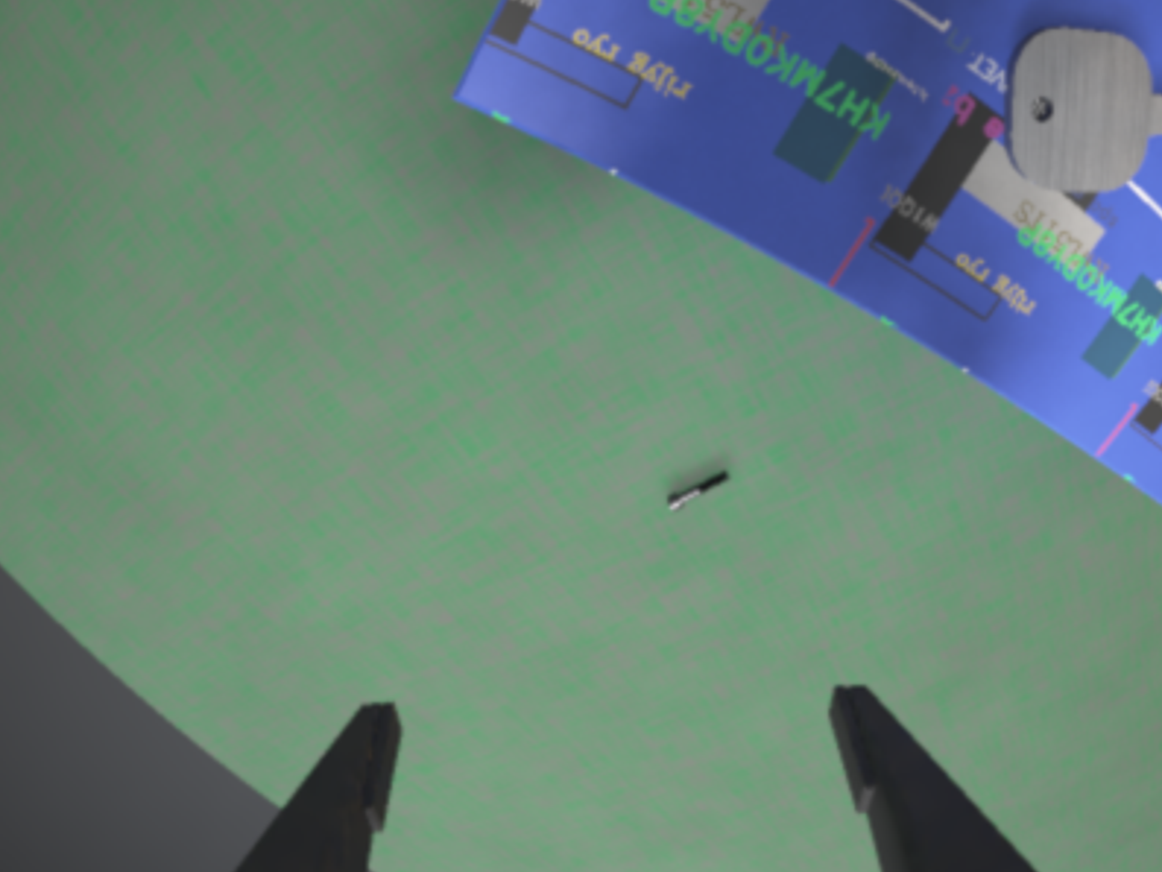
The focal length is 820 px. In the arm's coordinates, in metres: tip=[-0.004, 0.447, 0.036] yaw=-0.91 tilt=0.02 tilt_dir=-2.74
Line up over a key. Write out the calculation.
Key: pixel (1090, 109)
Where the gripper would land: (606, 399)
Offset right in the picture: about 0.074 m
Offset up in the picture: about 0.084 m
Picture right, in the arm's axes = (cos(yaw), sin(yaw)) = (cos(-0.91), sin(-0.91)) = (0.614, -0.790)
Picture up, in the arm's axes = (-sin(yaw), cos(yaw)) = (0.790, 0.614)
Move = offset right * picture right + offset up * picture up = 0.074 * (0.614, -0.790) + 0.084 * (0.790, 0.614) = (0.112, -0.007) m
Goal = tip + move = (-0.004, 0.447) + (0.112, -0.007) = (0.108, 0.440) m
Distance to move = sqrt(0.112^2 + (-0.007)^2) = 0.112 m
Already lined up (within 0.02 m)? 0.112 >= 0.02, so no
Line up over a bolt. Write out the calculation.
Bolt: pixel (695, 490)
Where the gripper would land: (606, 399)
Offset right in the picture: about 0.023 m
Offset up in the picture: about -0.026 m
Picture right, in the arm's axes = (cos(yaw), sin(yaw)) = (cos(-0.91), sin(-0.91)) = (0.614, -0.790)
Picture up, in the arm's axes = (-sin(yaw), cos(yaw)) = (0.790, 0.614)
Move = offset right * picture right + offset up * picture up = 0.023 * (0.614, -0.790) + (-0.026) * (0.790, 0.614) = (-0.006, -0.034) m
Goal = tip + move = (-0.004, 0.447) + (-0.006, -0.034) = (-0.010, 0.413) m
Distance to move = sqrt((-0.006)^2 + (-0.034)^2) = 0.035 m
Already lined up (within 0.02 m)? 0.035 >= 0.02, so no
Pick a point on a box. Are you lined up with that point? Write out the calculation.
Box: pixel (873, 39)
Where the gripper would land: (606, 399)
Offset right in the picture: about 0.039 m
Offset up in the picture: about 0.090 m
Picture right, in the arm's axes = (cos(yaw), sin(yaw)) = (cos(-0.91), sin(-0.91)) = (0.614, -0.790)
Picture up, in the arm's axes = (-sin(yaw), cos(yaw)) = (0.790, 0.614)
Move = offset right * picture right + offset up * picture up = 0.039 * (0.614, -0.790) + 0.090 * (0.790, 0.614) = (0.095, 0.024) m
Goal = tip + move = (-0.004, 0.447) + (0.095, 0.024) = (0.091, 0.471) m
Distance to move = sqrt(0.095^2 + 0.024^2) = 0.098 m
Lined up (within 0.02 m)? 0.098 >= 0.02, so no
